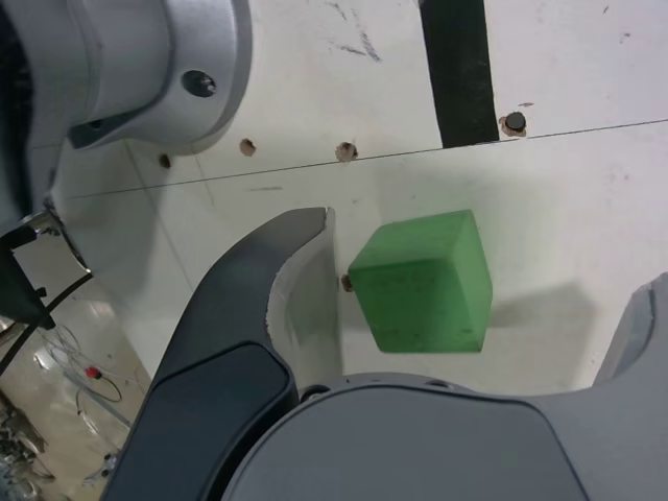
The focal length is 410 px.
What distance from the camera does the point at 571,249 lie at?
154 millimetres

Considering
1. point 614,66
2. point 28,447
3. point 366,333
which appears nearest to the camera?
point 614,66

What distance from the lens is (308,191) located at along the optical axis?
0.193m

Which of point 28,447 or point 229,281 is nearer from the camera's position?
point 229,281

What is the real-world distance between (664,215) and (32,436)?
4470 mm

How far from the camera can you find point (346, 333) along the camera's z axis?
0.229m

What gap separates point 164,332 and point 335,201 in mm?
199

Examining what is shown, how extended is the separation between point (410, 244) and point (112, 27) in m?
0.127

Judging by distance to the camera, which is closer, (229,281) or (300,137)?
(229,281)

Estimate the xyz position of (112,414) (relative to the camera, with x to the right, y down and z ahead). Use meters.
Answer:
(-1.397, 1.044, 2.576)

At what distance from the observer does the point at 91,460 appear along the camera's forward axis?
3157mm

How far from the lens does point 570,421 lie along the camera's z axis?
0.054 meters

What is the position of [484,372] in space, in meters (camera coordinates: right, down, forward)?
(0.076, 0.060, 0.200)

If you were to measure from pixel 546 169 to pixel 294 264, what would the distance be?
4.09 inches

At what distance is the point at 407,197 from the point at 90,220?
0.227 m

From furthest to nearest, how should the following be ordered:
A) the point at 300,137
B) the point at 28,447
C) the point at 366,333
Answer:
the point at 28,447
the point at 366,333
the point at 300,137

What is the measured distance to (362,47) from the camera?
15.1 cm

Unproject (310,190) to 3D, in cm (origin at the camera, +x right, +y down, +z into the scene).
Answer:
(-1.0, -2.9, 19.2)

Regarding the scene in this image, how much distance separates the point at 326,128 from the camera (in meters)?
0.174

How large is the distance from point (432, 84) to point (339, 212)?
0.070m

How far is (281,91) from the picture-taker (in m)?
0.174

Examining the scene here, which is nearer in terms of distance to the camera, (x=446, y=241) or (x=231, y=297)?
(x=231, y=297)

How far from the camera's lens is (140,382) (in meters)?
2.208
